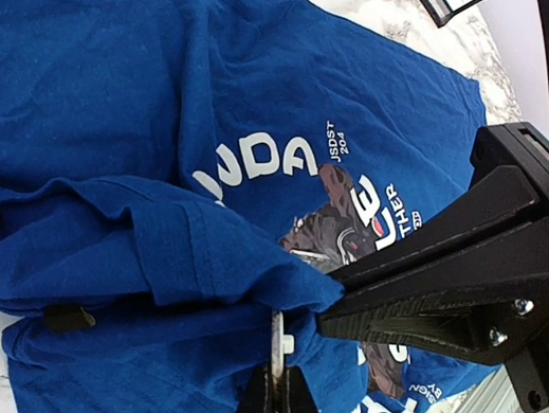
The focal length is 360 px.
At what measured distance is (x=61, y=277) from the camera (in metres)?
0.098

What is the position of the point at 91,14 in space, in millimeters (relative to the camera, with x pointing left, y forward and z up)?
(107, 168, 110)

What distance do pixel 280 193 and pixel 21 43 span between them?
0.178 metres

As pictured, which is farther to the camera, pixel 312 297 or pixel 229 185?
pixel 229 185

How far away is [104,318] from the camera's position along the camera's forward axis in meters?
0.111

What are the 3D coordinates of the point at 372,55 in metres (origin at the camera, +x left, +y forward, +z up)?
(-0.092, 0.305, 0.140)

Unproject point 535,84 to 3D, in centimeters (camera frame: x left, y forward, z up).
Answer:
(-53.0, 55.9, 24.2)

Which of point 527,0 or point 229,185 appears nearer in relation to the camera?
point 229,185

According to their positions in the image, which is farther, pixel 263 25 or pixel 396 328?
pixel 263 25

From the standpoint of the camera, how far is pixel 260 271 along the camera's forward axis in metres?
0.102

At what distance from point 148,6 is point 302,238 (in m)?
0.175

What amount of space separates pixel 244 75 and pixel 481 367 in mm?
368

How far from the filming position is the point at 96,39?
16.9 cm

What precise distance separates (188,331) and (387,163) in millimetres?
224

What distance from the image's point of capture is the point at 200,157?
18.4 cm

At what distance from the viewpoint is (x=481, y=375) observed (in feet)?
1.062

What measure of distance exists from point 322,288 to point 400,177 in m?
0.220

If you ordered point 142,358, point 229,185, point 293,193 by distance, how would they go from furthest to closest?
1. point 293,193
2. point 229,185
3. point 142,358

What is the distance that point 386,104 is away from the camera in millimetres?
301

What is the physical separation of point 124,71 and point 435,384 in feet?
0.947

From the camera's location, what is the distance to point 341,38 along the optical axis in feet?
0.932

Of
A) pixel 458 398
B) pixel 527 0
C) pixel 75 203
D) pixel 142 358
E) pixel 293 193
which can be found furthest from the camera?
pixel 527 0

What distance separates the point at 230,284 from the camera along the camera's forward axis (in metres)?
0.102
